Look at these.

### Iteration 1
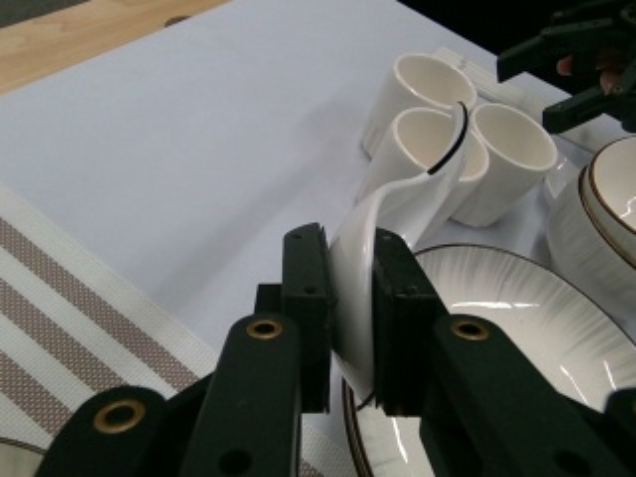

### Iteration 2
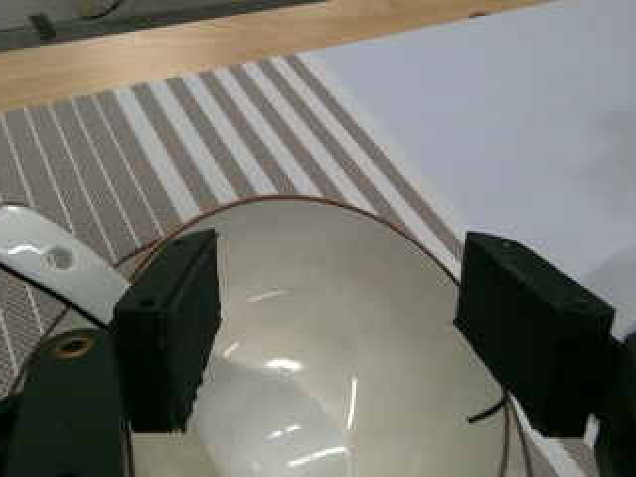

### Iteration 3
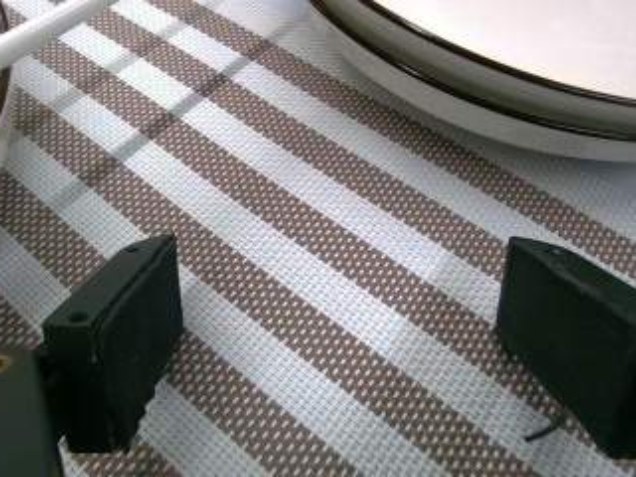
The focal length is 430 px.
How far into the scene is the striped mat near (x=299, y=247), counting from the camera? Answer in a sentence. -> Its depth is about 111 mm.
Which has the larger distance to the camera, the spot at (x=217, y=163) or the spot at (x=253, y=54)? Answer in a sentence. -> The spot at (x=253, y=54) is farther.
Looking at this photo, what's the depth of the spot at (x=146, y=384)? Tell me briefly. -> 69 mm, roughly.
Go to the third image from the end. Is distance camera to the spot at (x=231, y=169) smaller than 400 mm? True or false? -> True
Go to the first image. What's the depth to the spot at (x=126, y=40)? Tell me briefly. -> Roughly 372 mm from the viewpoint.
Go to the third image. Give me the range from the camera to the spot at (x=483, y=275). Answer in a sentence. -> Its depth is about 110 mm.
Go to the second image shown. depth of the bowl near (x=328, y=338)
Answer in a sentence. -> The camera is 181 mm from the bowl near (x=328, y=338).
